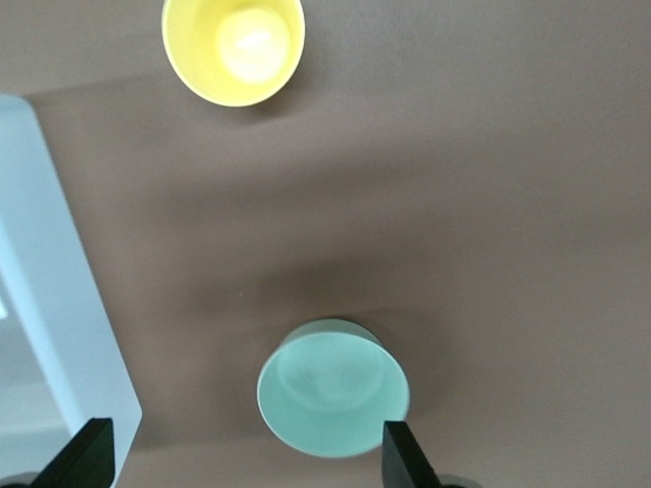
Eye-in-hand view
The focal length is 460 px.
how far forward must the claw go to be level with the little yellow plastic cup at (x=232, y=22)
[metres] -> 0.154 meters
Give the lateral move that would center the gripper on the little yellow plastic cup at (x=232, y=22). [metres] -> 0.021 meters to the left
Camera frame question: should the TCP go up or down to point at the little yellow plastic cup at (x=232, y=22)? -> Up
